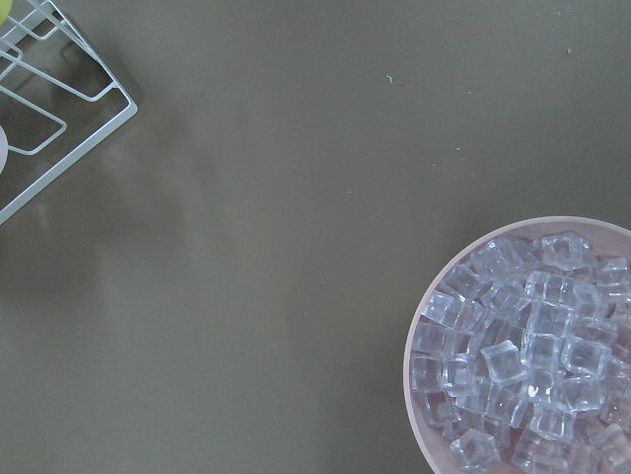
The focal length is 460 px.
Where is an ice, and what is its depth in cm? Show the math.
Pixel: (507, 370)
Endpoints: (498, 344), (511, 383)
Size in the image = sqrt((511 - 498)^2 + (383 - 344)^2) = 41 px
Actual size: about 2.7 cm
Depth = focal length * actual size / size in the image = 460 * 2.7 / 41 = 30.3 cm
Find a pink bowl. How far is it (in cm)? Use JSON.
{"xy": [609, 239], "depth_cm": 29.5}
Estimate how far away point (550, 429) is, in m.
0.317
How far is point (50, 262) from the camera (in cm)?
40.3
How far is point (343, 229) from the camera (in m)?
0.391
